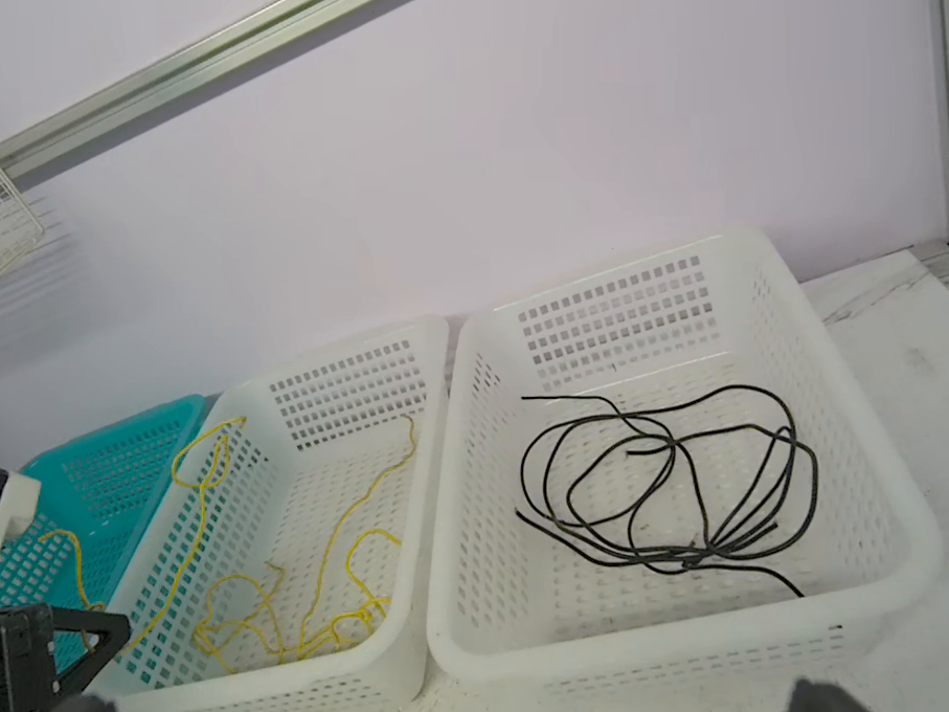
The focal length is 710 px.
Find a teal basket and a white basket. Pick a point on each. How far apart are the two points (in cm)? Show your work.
Teal basket: at (104, 479), depth ≈ 81.5 cm
White basket: at (697, 317), depth ≈ 61.9 cm
Offset in the image plane ≈ 63.8 cm
Depth offset = 81.5 − 61.9 = 19.6 cm
Total distance = √(offset in the image plane² + depth offset²) = √(63.8² + 19.6²) = 66.7 cm
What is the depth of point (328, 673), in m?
0.414
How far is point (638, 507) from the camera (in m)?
0.528
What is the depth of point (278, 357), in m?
0.772
